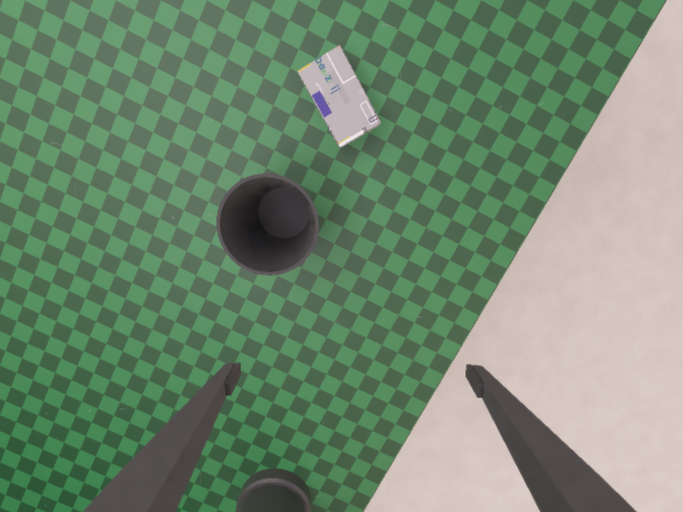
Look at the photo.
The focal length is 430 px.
**Distance to point (382, 384) exceeds distance to the box seen at (339, 97) by how much? I need it in inches.**
Point (382, 384) is farther by 3.7 in.

**Distance to point (517, 335) exceeds distance to the cup seen at (268, 224) by how much? I need it in inches.**
Point (517, 335) is farther by 32.3 in.

**Let me know the depth of point (187, 157). I need it in inches.**
17.9 in from the camera.

**Check which of point (274, 357) and point (609, 411) is farther from the camera.**
Point (609, 411), it's more distant.

**I'd like the distance from the camera to point (351, 268). I need it in inches.**
Close to 18.8 in.

**Is point (38, 65) more distant from the camera than 30 in? Yes or no?**
No.

